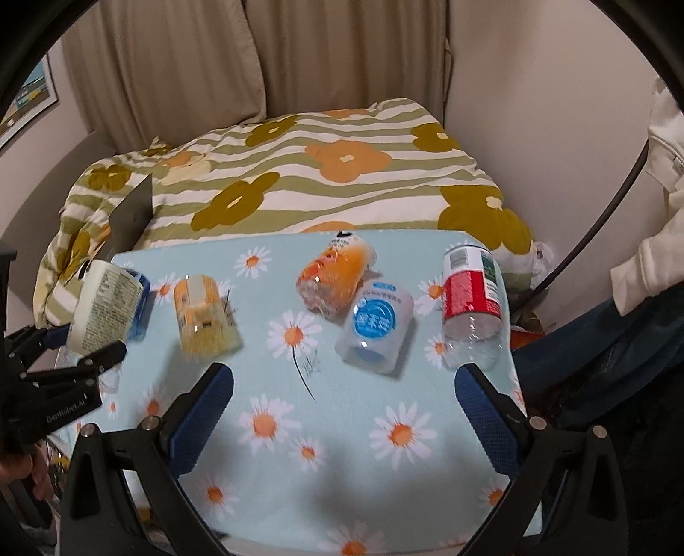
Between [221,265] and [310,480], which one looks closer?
[310,480]

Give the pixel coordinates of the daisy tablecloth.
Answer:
(342, 428)

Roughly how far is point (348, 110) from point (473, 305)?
1320 mm

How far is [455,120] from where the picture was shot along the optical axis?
1.052 m

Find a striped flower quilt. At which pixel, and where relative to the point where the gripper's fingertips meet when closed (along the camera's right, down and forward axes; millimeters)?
(299, 180), offset (-130, -365, 594)

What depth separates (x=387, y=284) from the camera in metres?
0.247

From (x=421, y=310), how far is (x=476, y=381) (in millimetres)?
210

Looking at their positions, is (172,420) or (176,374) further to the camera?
(176,374)

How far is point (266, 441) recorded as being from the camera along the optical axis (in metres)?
0.224

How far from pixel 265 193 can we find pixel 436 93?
3.692 feet

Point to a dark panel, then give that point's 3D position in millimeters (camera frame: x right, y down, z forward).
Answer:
(133, 214), at (-713, -261, 650)

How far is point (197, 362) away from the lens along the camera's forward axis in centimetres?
27.3

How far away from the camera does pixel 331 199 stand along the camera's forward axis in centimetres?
69.1

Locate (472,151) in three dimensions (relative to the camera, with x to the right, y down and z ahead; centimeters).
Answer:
(59.8, -64.7, 98.2)

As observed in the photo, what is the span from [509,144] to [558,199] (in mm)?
317

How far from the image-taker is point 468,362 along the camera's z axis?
0.818 feet

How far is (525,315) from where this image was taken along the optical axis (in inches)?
29.11

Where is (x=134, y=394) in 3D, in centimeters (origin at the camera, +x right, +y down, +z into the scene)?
(-27.9, 13.7, 24.7)

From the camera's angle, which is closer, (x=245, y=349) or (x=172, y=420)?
(x=172, y=420)

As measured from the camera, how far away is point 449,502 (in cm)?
17.5
